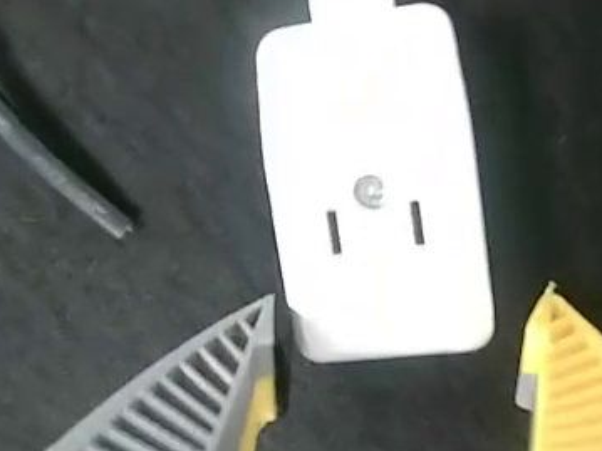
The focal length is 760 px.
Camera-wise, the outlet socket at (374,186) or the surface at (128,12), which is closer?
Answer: Looks like the outlet socket at (374,186).
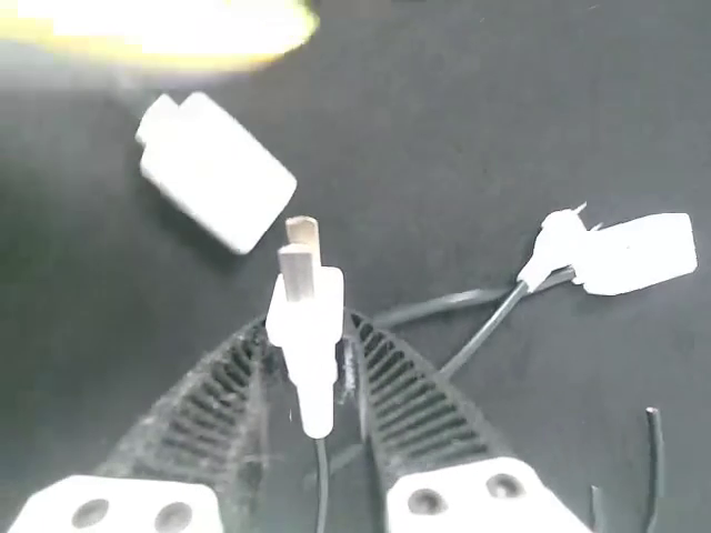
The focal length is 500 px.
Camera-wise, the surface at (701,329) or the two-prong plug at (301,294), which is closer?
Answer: Looks like the two-prong plug at (301,294).
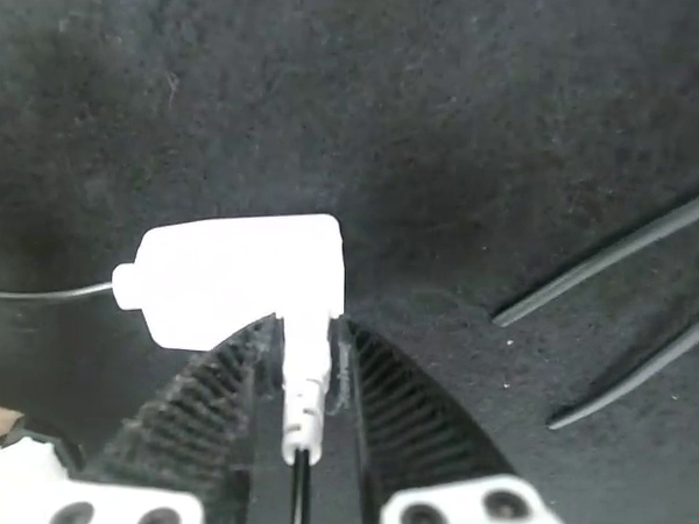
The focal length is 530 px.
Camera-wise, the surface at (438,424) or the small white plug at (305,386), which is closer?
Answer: Looks like the surface at (438,424).
